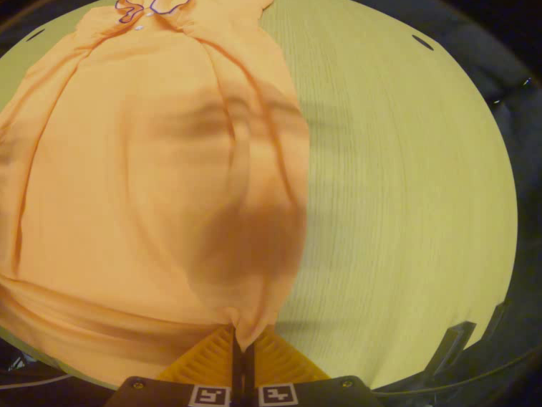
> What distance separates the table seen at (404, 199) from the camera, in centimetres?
Its depth is about 15.4cm.
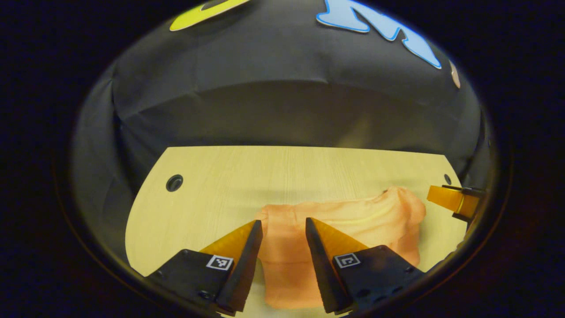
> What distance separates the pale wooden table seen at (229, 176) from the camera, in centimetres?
Its depth is about 30.7cm.
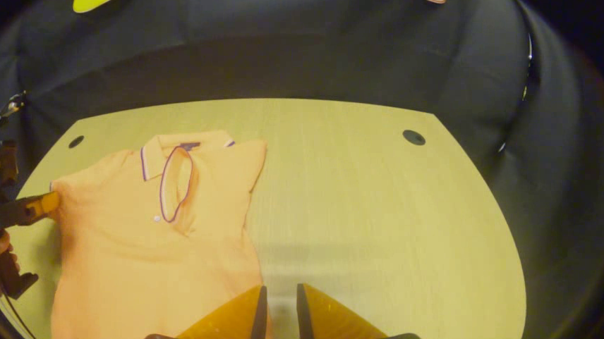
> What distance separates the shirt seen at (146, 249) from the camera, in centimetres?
Its depth is about 21.4cm.
